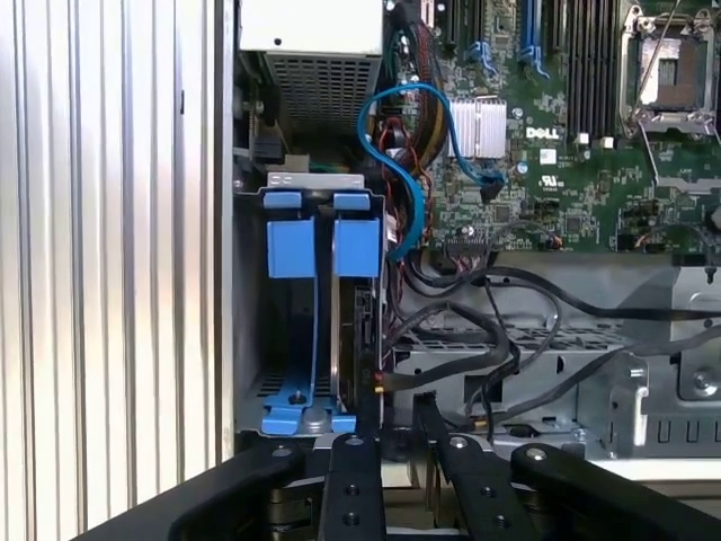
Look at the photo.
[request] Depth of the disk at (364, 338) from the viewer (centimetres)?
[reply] 21.4
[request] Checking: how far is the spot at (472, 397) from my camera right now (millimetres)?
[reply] 265
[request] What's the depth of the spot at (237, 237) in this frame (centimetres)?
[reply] 20.0
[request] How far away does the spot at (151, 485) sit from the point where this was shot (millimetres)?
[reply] 352
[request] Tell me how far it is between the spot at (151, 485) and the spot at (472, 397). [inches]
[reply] 10.5
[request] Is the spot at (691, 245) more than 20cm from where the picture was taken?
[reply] yes
